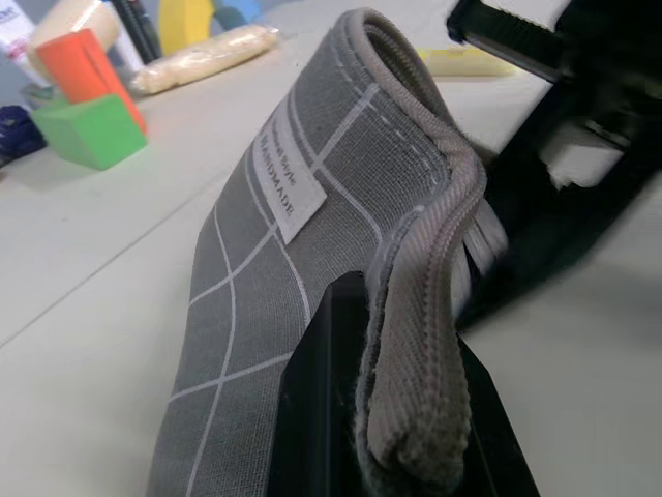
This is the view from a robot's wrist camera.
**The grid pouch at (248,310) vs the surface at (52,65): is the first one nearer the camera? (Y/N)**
Y.

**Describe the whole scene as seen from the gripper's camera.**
A grey fabric pouch with white grid lines is held close to the camera by dark gripper fingers, above a pale tabletop. Behind it, at the upper left, are colourful blocks and a clear-wrapped pale item. A yellow object lies farther back on the table.

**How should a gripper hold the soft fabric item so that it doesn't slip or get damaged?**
Pinch a fold of the cloth firmly but gently, and lift it slowly.

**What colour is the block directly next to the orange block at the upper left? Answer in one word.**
Green

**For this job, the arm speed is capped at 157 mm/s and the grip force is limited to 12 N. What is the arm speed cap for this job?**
157 mm/s

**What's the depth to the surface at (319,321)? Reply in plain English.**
It's 68 millimeters away.

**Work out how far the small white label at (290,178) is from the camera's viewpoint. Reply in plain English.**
I'd say 127 millimeters.

